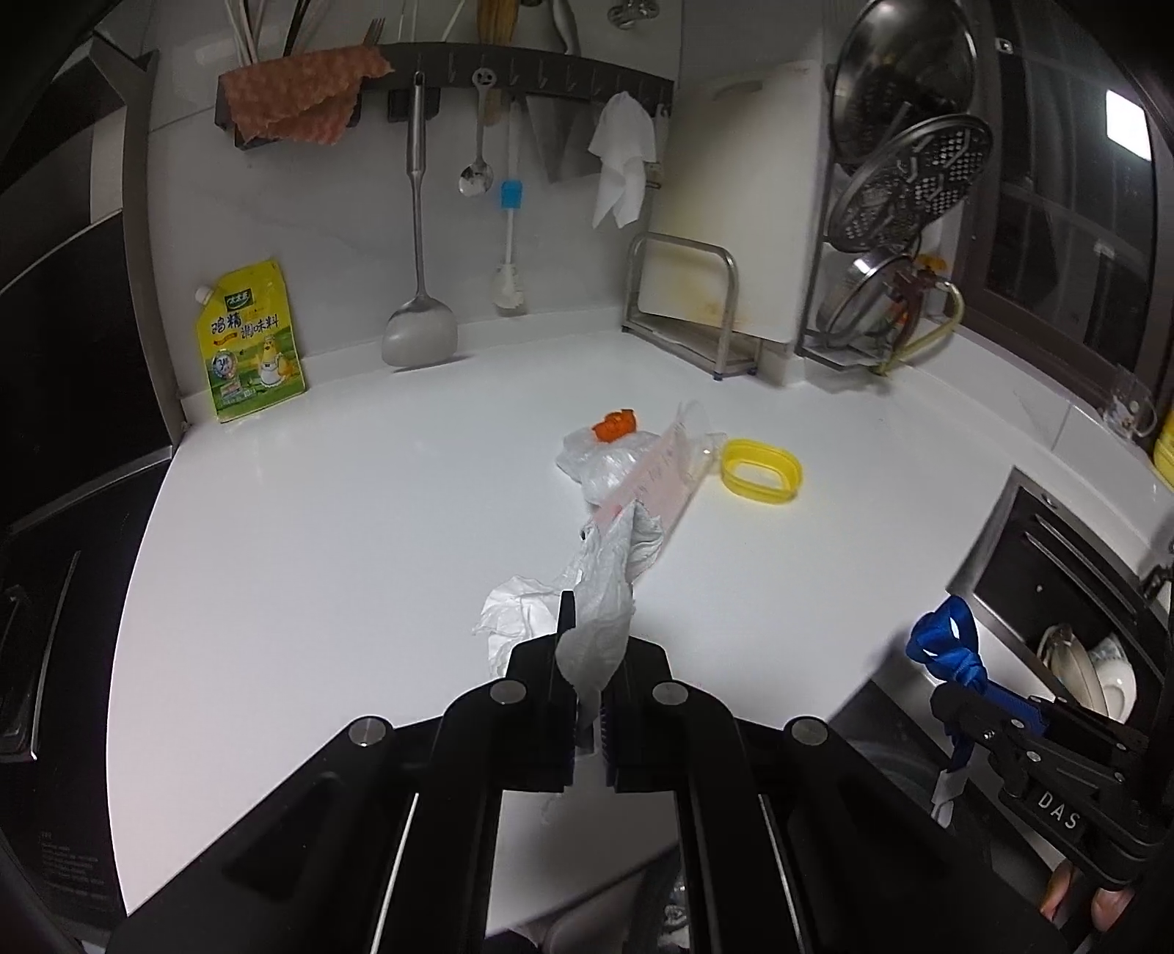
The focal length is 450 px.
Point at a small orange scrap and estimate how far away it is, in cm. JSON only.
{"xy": [621, 422], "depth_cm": 38.5}
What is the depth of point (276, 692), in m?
0.18
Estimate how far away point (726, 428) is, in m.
0.45
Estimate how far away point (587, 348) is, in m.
0.62
